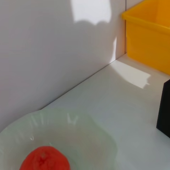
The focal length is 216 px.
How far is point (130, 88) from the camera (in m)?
0.48
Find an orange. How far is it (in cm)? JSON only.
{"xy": [45, 160], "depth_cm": 30.6}
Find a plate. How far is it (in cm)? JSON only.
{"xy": [83, 127], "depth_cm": 39.6}
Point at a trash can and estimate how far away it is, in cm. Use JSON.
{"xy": [162, 35], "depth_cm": 43.3}
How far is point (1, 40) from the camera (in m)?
0.34
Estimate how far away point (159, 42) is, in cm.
45.1
